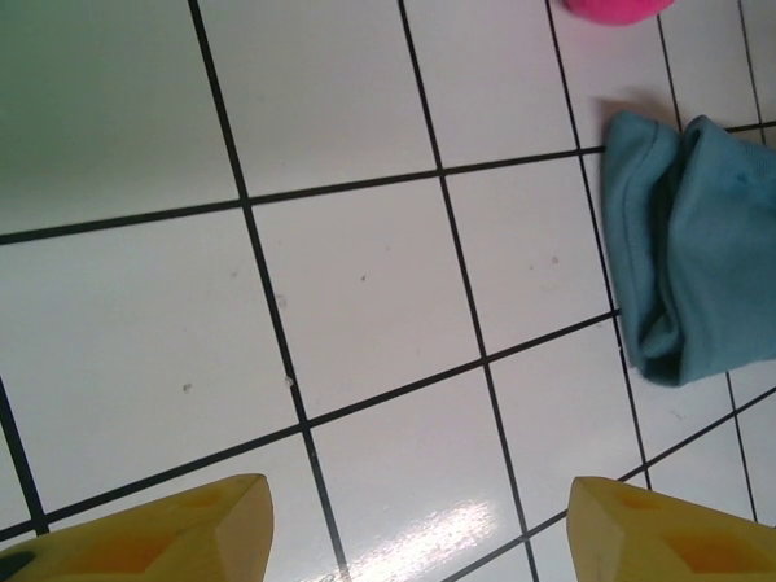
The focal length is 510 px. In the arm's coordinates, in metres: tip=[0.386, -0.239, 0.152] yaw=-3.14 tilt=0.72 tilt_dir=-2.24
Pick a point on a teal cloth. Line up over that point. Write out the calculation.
Teal cloth: pixel (720, 292)
Going straight down, the gripper lands at: (258, 418)
Gap right in the picture ≈ 0.274 m
Gap up in the picture ≈ 0.067 m
Picture right, in the arm's axes = (cos(yaw), sin(yaw)) = (cos(-3.14), sin(-3.14)) = (-1.000, -0.002)
Picture up, in the arm's axes = (-sin(yaw), cos(yaw)) = (0.002, -1.000)
Move = gap right * picture right + gap up * picture up = 0.274 * (-1.000, -0.002) + 0.067 * (0.002, -1.000) = (-0.274, -0.068) m
New position = tip + move = (0.386, -0.239) + (-0.274, -0.068) = (0.112, -0.307) m
Length of the move = sqrt((-0.274)^2 + (-0.068)^2) = 0.282 m
Already lined up (within 0.02 m)? 0.282 >= 0.02, so no
